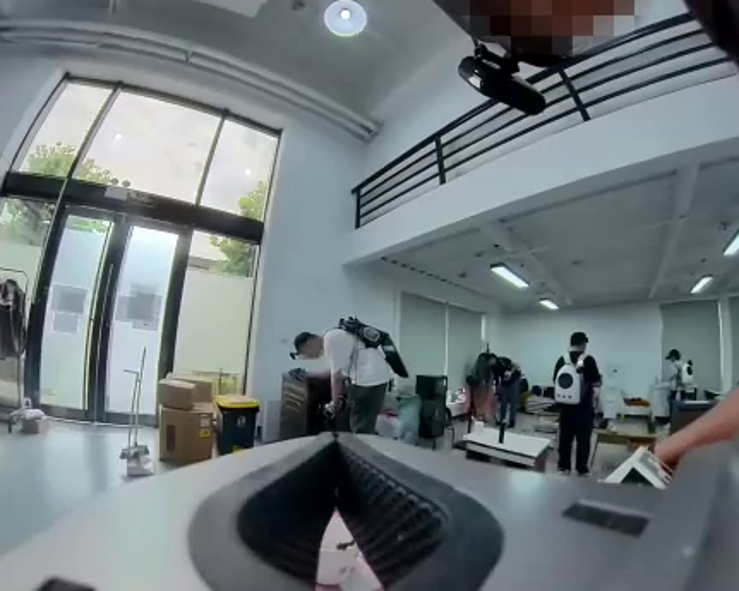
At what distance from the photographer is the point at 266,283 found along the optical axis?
300.1 centimetres

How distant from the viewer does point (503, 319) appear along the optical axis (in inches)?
262.01

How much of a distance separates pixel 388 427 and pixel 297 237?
266.2 centimetres

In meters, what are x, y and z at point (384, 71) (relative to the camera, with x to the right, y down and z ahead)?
(0.376, -3.726, 3.592)

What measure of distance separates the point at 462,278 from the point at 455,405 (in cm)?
249.8

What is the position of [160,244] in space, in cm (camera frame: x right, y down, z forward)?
(-243.5, -64.3, 243.8)

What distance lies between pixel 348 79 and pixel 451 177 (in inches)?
117.22

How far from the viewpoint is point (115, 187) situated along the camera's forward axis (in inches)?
80.43

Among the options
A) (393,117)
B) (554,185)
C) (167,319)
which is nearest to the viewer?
(554,185)

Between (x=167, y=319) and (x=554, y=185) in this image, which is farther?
(x=167, y=319)

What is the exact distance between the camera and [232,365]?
2804 mm

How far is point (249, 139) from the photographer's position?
3338 millimetres

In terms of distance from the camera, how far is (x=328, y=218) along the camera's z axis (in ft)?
12.101

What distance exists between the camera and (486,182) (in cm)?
218.0

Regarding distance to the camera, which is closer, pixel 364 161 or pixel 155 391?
pixel 155 391

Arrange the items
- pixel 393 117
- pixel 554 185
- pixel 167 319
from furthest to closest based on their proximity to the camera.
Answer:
pixel 393 117 → pixel 167 319 → pixel 554 185

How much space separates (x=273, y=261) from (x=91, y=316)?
2244mm

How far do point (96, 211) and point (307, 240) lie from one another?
2698mm

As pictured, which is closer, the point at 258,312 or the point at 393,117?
the point at 258,312

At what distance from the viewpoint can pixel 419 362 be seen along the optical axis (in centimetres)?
472.3

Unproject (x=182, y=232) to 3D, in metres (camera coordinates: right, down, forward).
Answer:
(-2.235, -0.804, 2.609)

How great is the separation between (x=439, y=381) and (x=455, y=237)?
2.354 m

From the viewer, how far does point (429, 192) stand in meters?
2.660
